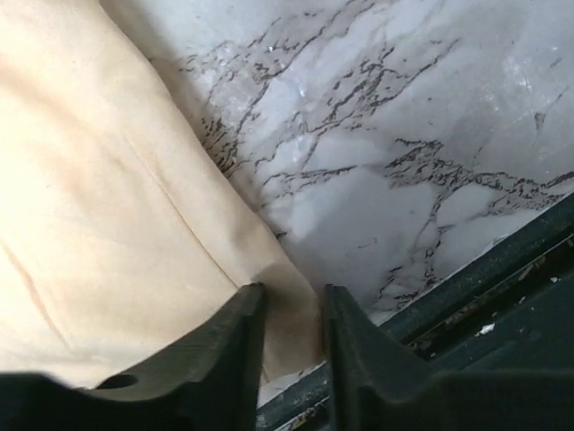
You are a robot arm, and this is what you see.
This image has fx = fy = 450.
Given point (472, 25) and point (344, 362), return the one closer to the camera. point (344, 362)
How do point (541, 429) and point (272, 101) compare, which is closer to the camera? point (541, 429)
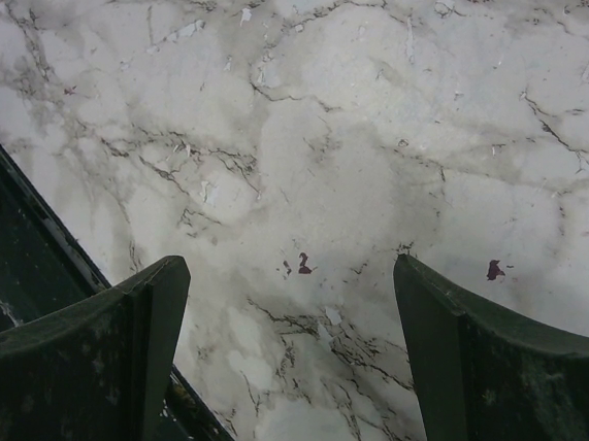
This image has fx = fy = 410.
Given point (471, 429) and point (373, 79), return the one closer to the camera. point (471, 429)
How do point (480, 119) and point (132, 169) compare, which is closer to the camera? point (480, 119)
